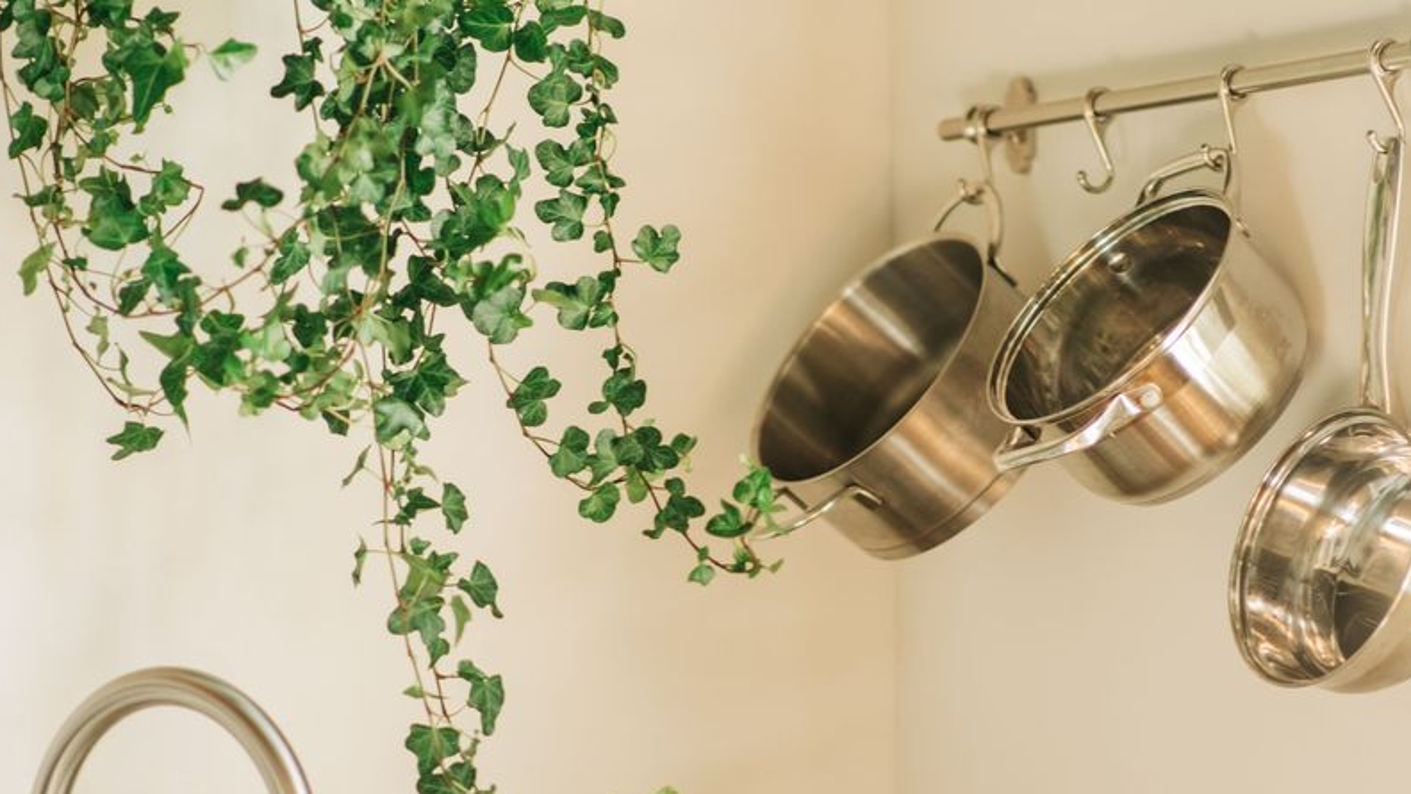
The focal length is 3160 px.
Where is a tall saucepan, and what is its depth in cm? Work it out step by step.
Location: (1358, 512)
Edges: (1338, 686), (1385, 41)
Apparent size = √((1385 - 1338)² + (686 - 41)²) = 647 px
True size ≈ 42.9 cm
Distance = focal length · true size / apparent size = 3160 · 42.9 / 647 = 209.5 cm
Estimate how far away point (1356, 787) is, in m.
2.133
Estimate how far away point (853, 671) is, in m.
2.375
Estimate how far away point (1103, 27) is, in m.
2.277
